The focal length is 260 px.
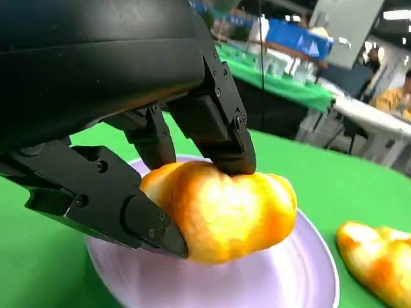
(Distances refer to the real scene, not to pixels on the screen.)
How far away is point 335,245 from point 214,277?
148 millimetres

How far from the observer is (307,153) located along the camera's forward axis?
1.628 ft

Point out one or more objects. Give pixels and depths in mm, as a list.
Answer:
- bread (225,208): 128 mm
- plate (304,278): 197 mm

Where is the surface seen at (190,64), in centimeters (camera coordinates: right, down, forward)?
(-0.5, -3.0, 8.5)

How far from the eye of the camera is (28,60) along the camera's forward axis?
0.167ft

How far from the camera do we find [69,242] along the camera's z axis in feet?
0.571

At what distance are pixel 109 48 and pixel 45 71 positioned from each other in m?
0.015

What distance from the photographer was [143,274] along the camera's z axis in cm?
16.6

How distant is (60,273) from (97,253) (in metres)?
0.030

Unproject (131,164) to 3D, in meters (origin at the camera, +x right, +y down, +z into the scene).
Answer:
(-0.069, 0.009, 0.239)

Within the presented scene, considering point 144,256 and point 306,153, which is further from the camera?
point 306,153

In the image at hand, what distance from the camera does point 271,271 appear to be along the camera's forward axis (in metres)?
0.198

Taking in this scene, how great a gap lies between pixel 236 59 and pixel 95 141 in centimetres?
71.4

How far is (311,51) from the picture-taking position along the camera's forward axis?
879 mm

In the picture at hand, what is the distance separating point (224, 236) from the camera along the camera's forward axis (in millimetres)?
126

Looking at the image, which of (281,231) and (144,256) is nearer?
(281,231)

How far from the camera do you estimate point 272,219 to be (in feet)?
0.453

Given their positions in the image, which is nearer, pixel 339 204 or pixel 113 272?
pixel 113 272
